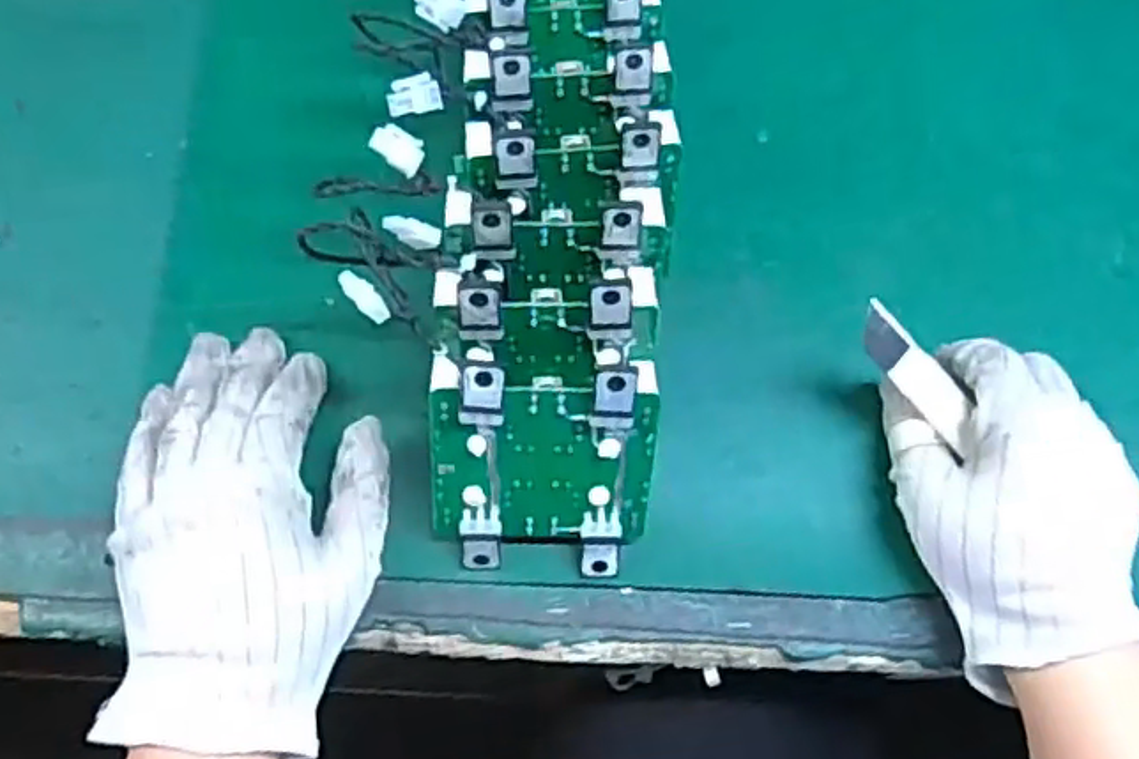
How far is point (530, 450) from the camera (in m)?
0.38
